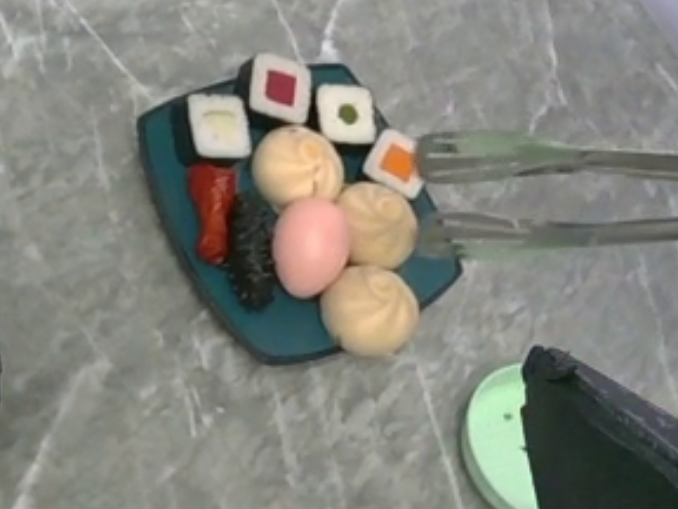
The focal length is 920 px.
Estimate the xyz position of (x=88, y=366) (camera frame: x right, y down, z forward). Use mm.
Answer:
(-136, 60, 492)

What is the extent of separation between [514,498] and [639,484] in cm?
48.5

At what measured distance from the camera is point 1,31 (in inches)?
21.59

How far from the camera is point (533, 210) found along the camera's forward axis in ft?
2.291

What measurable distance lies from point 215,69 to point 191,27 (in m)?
0.034

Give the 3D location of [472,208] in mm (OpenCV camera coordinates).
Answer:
(95, -33, 670)

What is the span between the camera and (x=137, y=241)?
0.536 meters

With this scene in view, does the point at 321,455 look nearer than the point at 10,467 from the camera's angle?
No

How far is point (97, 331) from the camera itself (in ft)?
1.649

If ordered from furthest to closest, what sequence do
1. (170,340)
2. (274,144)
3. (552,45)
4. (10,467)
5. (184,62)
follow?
(552,45), (184,62), (274,144), (170,340), (10,467)

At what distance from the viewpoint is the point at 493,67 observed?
744mm

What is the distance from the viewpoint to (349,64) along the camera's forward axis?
67.1cm

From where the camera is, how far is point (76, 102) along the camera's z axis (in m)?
0.553

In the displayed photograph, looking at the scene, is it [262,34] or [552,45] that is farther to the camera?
[552,45]

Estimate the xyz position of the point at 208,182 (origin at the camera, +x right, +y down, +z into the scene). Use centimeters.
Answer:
(-7.7, -4.2, 53.7)

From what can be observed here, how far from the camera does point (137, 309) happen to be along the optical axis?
1.703ft

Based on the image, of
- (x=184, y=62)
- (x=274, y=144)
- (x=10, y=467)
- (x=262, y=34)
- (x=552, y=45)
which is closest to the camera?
(x=10, y=467)

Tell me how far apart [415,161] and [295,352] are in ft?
0.524

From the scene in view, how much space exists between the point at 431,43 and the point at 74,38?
28.3 cm

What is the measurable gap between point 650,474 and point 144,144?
0.472 m

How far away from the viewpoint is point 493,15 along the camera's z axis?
2.528 feet

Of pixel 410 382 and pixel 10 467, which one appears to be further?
pixel 410 382

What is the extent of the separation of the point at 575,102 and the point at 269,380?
388 mm
